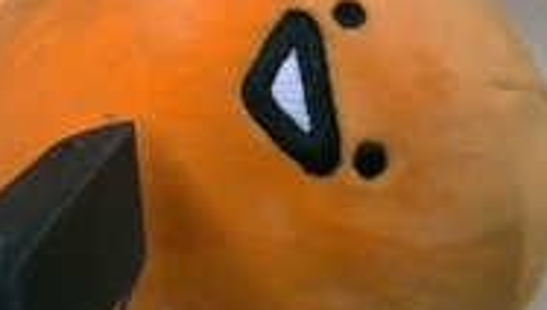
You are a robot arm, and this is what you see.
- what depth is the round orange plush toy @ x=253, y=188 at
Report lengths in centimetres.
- Its depth is about 10.1 cm.
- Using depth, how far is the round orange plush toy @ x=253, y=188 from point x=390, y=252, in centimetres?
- Straight line: 3.2 cm.
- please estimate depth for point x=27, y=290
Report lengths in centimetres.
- Its depth is about 6.6 cm.
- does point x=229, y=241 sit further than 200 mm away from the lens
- No
